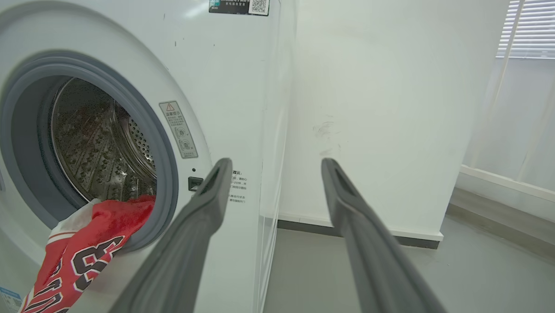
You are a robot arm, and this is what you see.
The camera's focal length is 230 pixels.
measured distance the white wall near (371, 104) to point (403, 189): 37.0 cm
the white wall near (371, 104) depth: 84.7 cm
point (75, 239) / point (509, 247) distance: 153.5 cm
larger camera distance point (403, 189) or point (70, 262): Point (403, 189)
